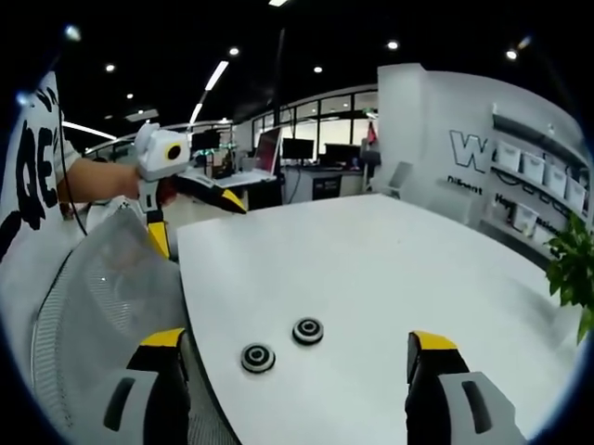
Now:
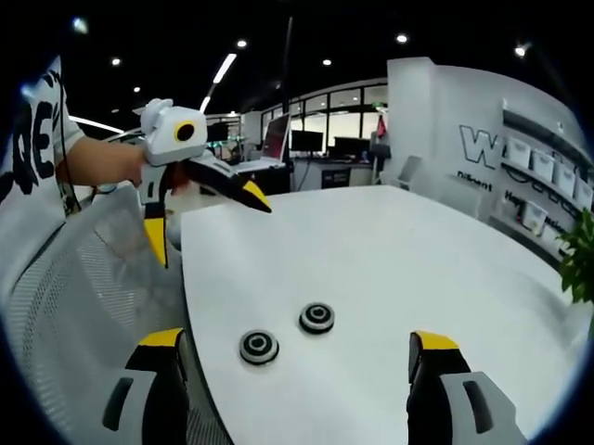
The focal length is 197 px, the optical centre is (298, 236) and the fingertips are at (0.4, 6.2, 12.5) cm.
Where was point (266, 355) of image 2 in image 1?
[264, 365]
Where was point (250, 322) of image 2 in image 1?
[247, 333]
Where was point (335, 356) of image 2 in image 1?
[327, 365]
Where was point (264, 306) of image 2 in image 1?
[258, 318]
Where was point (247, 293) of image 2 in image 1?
[243, 307]
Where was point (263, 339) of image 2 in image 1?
[261, 351]
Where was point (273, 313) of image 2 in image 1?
[267, 325]
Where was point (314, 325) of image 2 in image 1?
[305, 338]
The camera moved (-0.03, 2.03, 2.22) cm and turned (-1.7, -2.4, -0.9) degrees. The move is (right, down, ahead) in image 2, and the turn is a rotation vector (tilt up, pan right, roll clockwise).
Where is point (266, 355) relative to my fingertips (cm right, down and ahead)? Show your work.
In image 1: (264, 365)
Lens distortion: too large to triangulate
Depth by eye ~ 17.3 cm
Right of the camera ~ -3.3 cm
Down from the camera ~ 12.2 cm
From the fingertips = (right, down, depth) - fingertips = (-3.3, 12.2, 17.3) - (0.4, 6.2, 12.5) = (-3.7, 6.0, 4.8) cm
Between the fingers? no
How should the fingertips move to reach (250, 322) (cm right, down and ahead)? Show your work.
In image 1: (247, 333)
Lens distortion: too large to triangulate
Depth by eye ~ 23.3 cm
Right of the camera ~ -6.3 cm
Down from the camera ~ 11.2 cm
From the fingertips = (right, down, depth) - fingertips = (-6.3, 11.2, 23.3) - (0.4, 6.2, 12.5) = (-6.7, 5.0, 10.8) cm
Between the fingers? no
